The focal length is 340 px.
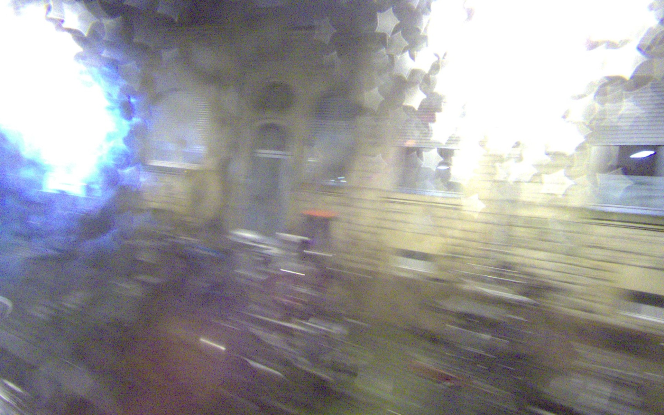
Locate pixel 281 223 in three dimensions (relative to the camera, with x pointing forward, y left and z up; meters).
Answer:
(8.26, 1.25, -0.15)

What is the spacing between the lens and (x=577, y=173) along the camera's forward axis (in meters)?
5.46

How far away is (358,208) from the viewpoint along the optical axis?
730 cm

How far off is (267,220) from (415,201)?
12.7 feet

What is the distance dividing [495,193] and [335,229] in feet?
10.7

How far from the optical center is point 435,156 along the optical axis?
7.35 metres

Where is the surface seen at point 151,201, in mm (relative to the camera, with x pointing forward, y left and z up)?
(9124, 4871, 409)

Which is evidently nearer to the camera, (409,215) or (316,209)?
(409,215)

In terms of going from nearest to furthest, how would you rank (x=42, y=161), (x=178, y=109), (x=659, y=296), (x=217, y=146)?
(x=659, y=296)
(x=217, y=146)
(x=178, y=109)
(x=42, y=161)

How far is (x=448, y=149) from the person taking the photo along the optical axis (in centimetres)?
711

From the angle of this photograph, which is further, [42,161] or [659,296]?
[42,161]

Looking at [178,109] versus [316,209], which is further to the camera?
[178,109]

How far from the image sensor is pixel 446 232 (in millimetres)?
6530

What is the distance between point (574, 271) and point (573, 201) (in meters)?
1.07

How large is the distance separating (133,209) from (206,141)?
3.78m

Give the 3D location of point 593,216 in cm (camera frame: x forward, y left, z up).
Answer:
(524, -400, 0)

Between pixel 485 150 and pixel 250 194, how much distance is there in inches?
214

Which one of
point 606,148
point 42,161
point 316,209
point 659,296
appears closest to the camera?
point 659,296

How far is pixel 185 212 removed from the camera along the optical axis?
8824 mm

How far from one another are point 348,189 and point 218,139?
3635 mm

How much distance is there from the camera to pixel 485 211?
6.27m

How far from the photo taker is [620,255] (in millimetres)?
5067

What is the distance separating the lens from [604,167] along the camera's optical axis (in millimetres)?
5471
